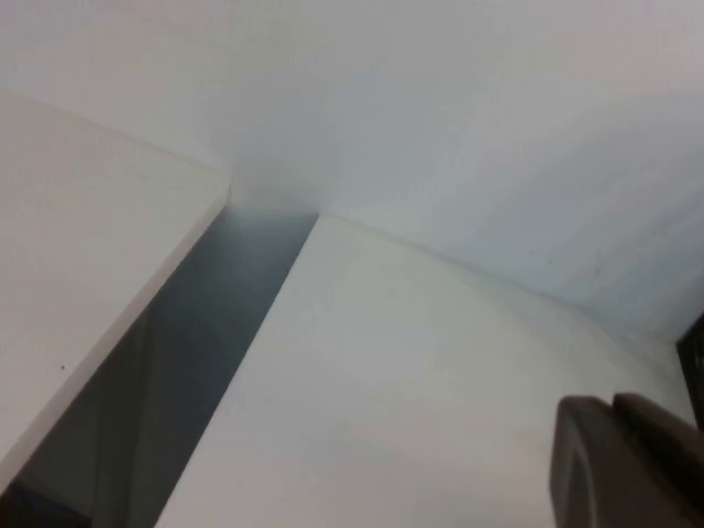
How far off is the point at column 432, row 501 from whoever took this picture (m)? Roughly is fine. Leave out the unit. 0.43
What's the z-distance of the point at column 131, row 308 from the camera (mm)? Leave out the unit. 484
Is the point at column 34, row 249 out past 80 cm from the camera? No.
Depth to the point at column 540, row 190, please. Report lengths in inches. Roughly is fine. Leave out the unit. 23
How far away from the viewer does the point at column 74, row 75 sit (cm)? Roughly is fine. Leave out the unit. 61
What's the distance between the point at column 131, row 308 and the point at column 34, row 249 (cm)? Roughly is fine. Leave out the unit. 9
